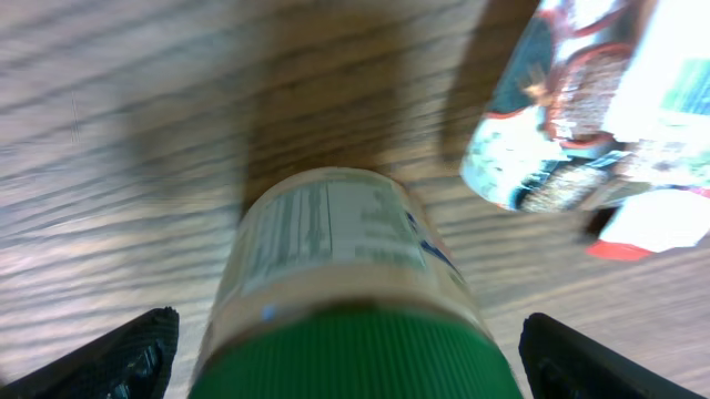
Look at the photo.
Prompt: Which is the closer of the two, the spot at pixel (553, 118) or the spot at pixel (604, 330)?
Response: The spot at pixel (553, 118)

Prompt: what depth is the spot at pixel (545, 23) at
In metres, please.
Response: Roughly 0.073 meters

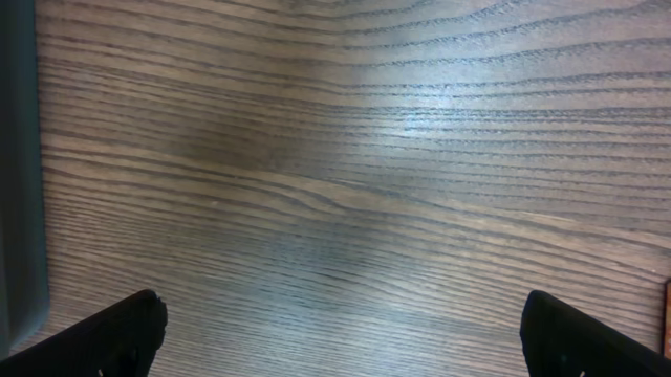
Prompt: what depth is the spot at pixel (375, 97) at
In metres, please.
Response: Roughly 0.178 meters

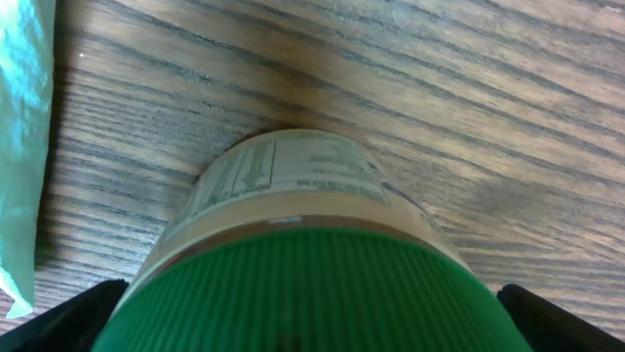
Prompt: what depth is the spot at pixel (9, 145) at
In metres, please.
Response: Roughly 0.087 meters

